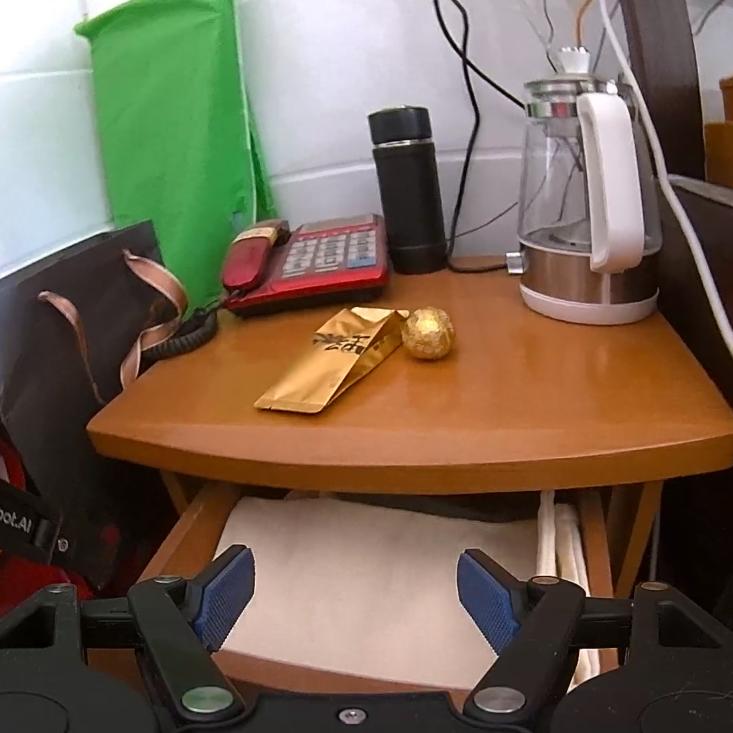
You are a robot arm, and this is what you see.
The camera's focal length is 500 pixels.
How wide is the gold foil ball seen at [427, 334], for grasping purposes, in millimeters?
38
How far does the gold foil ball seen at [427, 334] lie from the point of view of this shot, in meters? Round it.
0.34
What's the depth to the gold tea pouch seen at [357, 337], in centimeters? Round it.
35
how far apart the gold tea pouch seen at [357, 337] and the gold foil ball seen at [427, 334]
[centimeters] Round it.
5
